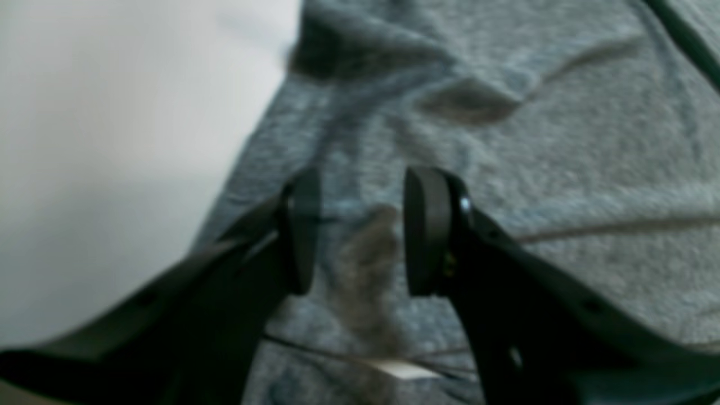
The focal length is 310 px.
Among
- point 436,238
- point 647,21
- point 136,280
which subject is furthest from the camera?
point 647,21

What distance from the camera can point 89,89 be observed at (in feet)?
0.441

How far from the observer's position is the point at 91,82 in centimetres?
13.5

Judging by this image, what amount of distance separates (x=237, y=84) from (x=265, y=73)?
0.015m

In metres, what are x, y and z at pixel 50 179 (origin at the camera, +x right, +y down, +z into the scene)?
(-0.134, -0.011, 0.127)

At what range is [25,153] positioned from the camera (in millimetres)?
127

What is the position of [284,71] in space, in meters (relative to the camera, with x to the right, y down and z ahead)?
(-0.041, -0.067, 0.152)

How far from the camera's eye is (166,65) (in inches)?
5.61

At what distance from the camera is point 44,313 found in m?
0.121

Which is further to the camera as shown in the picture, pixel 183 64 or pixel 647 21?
pixel 647 21

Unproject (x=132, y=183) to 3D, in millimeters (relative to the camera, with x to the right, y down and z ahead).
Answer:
(-103, -10, 134)

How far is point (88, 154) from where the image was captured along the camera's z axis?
0.131 m

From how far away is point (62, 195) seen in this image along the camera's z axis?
0.418 ft

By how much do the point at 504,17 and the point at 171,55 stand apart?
0.188 meters

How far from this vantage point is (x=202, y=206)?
0.138m

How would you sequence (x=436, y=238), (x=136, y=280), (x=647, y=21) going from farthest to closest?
(x=647, y=21) → (x=136, y=280) → (x=436, y=238)

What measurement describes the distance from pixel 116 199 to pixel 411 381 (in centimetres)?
14.9

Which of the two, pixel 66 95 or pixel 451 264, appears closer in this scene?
pixel 451 264

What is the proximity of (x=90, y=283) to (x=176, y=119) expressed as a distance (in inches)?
3.09

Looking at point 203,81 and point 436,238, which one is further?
point 203,81

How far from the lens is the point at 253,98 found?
0.147 meters

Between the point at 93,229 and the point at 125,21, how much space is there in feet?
0.318
